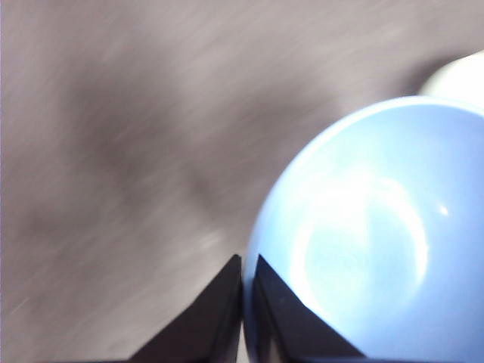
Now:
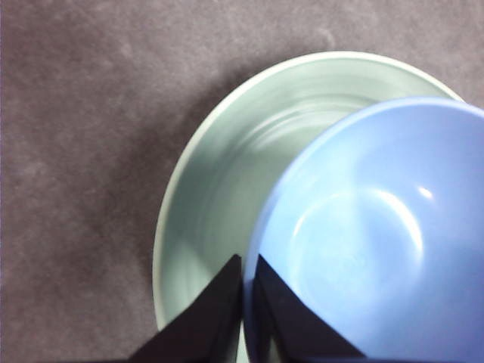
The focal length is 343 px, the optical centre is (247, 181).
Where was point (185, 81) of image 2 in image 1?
[424, 56]
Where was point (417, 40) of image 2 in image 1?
out of view
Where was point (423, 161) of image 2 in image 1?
out of view
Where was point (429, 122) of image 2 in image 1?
out of view
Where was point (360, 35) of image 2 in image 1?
out of view
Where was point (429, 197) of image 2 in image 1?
out of view
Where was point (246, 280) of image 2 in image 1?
on the gripper
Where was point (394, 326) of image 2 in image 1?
out of view
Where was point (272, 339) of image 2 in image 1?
on the gripper
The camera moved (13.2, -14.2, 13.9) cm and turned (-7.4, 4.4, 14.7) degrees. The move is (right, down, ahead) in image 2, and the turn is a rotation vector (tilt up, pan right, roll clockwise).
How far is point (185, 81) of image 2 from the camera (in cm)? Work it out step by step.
Match in image 1: (424, 56)
Lens distortion: small
Without the rotation = (424, 56) rotated by (7.4, -4.4, -14.7) degrees = (359, -31)
Parallax in x = 359 - 185 = 174 px
Pixels from centre = 359 - 247 = 112 px
Depth = (focal length × move right - pixels from centre × move ahead) / parallax = (343 × 13.2 - 112 × 13.9) / 174 = (4527.6 - 1556.8) / 174 = 2970.8 / 174 = 17.1 cm
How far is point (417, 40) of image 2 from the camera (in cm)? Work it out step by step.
Match in image 1: out of view, so can't triangulate
Depth ≈ 21.7 cm
